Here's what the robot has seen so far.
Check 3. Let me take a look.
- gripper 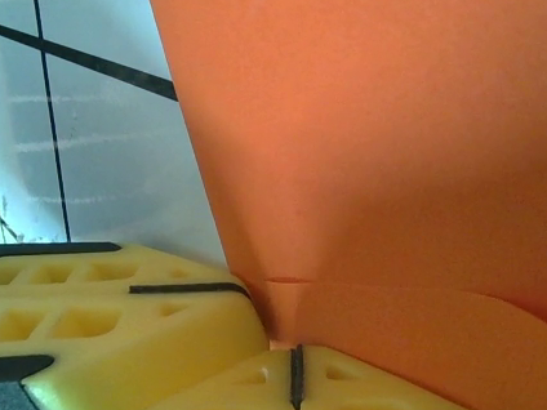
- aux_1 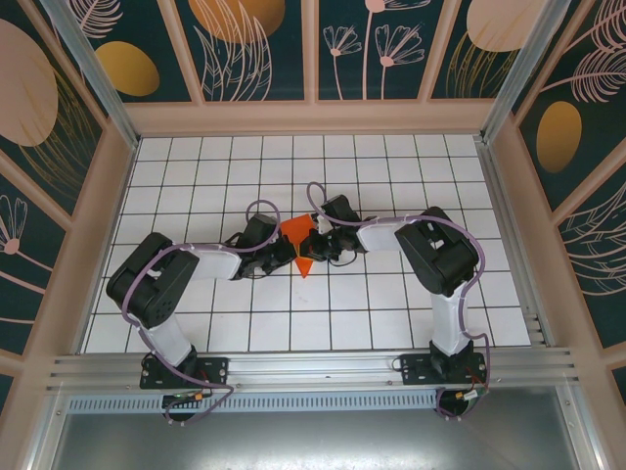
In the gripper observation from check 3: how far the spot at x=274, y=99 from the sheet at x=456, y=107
Approx. 3.2 centimeters.
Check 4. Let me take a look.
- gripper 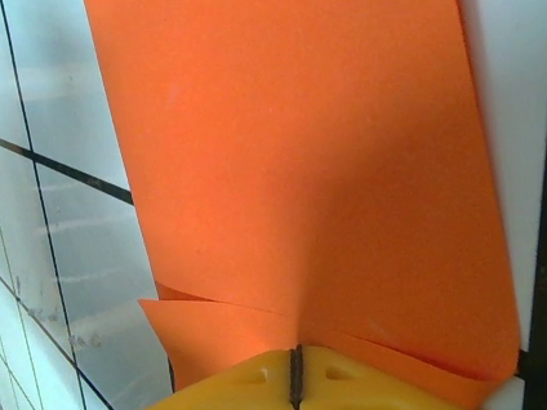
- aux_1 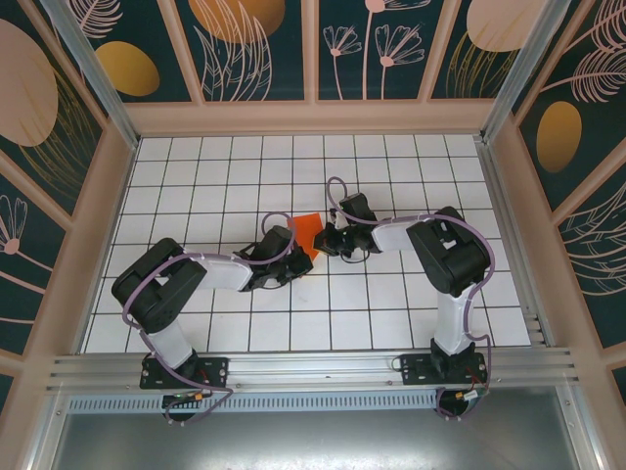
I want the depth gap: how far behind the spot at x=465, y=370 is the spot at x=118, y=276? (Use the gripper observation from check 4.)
Approx. 9.6 centimeters.
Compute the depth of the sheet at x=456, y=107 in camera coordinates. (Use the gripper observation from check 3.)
Approx. 6.0 centimeters.
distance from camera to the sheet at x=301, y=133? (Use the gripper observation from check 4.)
Approx. 8.1 centimeters.
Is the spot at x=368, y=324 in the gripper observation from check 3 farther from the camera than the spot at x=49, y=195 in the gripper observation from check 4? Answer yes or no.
No.
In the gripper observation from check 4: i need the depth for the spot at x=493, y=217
Approx. 6.0 centimeters.
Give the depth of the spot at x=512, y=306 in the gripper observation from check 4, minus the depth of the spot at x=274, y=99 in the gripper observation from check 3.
-2.2 centimeters.
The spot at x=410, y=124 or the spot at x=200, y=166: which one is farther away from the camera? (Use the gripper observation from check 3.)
The spot at x=200, y=166.
